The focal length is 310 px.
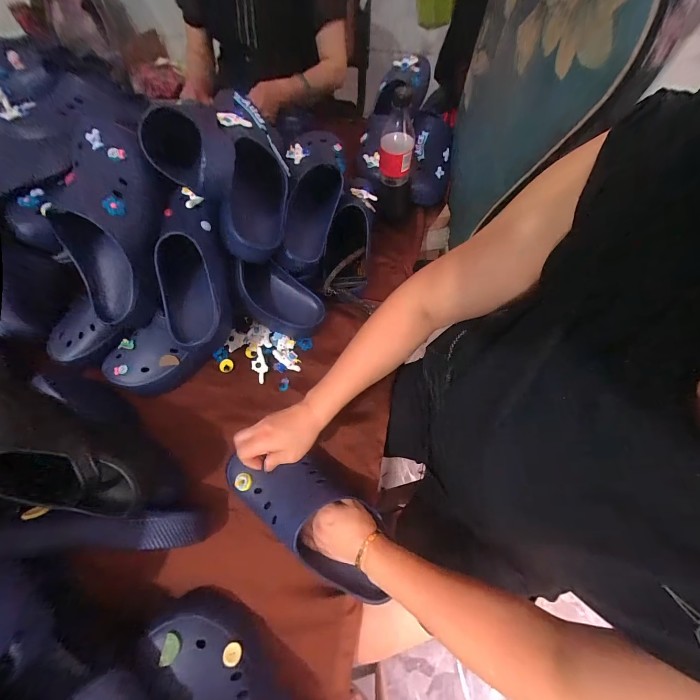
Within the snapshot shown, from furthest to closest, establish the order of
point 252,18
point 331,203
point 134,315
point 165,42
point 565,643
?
point 165,42
point 252,18
point 331,203
point 134,315
point 565,643

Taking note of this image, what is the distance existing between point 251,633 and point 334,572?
13.1 centimetres

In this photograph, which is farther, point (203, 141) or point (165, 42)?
point (165, 42)

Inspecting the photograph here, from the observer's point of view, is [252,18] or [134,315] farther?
[252,18]

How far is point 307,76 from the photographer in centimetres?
81.9

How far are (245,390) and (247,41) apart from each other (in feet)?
3.000

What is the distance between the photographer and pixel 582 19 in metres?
0.362

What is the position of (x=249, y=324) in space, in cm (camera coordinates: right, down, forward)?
(-19.5, -4.9, 59.0)

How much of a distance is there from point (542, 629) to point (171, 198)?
27.20 inches

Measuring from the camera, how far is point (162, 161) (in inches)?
17.57

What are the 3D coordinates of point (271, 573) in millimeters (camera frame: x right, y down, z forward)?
(-115, 329, 449)

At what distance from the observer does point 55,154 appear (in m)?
0.527

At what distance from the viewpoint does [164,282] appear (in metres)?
0.444

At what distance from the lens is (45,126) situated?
0.527m

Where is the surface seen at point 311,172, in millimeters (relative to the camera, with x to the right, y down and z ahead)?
(-66, -304, 524)

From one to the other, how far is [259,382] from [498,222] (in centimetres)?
44.8

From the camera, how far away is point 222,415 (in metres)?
0.549

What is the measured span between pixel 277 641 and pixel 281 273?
55.0 cm

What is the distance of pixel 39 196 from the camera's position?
19.97 inches

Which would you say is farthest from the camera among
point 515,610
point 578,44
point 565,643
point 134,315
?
point 134,315

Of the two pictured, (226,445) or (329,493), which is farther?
(226,445)

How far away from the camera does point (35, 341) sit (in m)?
0.547

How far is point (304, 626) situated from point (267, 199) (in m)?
0.653
